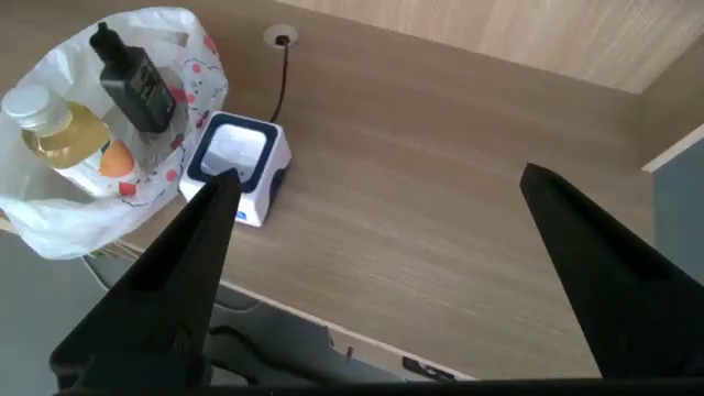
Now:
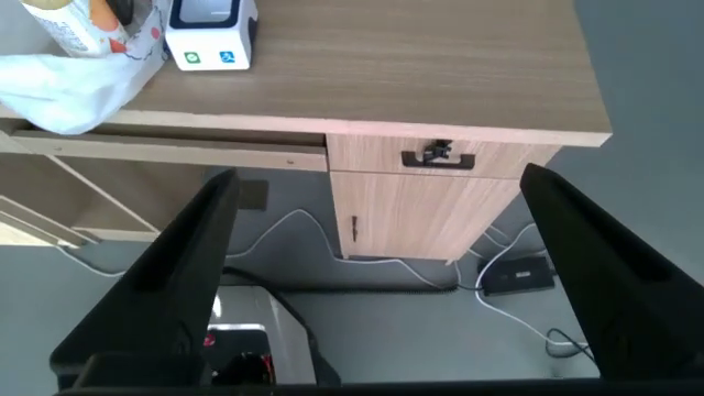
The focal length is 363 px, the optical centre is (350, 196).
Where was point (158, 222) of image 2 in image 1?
hidden
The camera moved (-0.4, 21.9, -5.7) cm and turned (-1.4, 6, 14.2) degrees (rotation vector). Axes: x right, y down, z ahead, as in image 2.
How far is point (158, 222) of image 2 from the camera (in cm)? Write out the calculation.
In image 1: hidden, so can't triangulate
Depth by eye ≈ 101.2 cm
